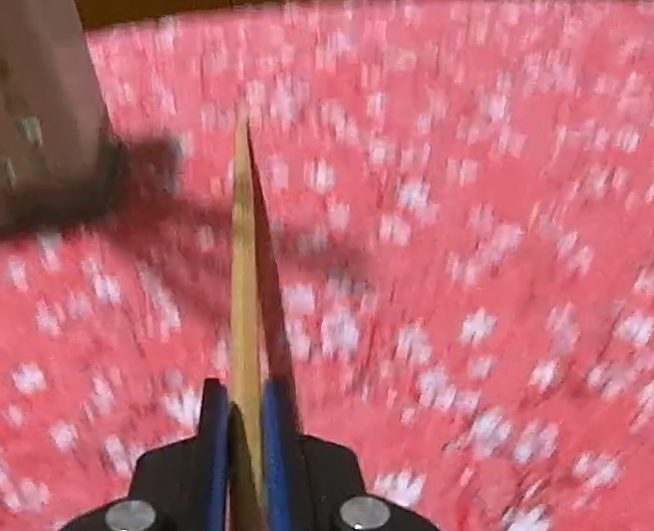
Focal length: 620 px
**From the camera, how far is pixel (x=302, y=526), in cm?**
8.0 centimeters

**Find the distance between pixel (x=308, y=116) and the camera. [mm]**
277 millimeters

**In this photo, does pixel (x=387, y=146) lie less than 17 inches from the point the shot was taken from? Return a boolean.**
True

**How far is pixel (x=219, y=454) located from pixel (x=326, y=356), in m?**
0.093 meters

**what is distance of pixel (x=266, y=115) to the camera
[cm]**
27.9 centimeters

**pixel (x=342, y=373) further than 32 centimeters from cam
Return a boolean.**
False

